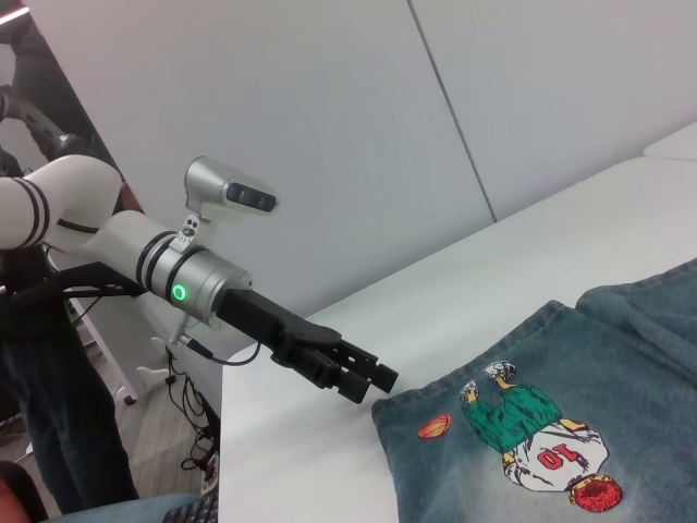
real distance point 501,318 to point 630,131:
41.5 cm
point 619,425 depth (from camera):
40.0 cm
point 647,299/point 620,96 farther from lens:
point 620,96
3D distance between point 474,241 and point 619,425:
44.4 cm
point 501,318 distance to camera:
60.4 cm
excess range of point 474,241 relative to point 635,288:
29.4 cm
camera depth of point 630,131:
87.1 cm
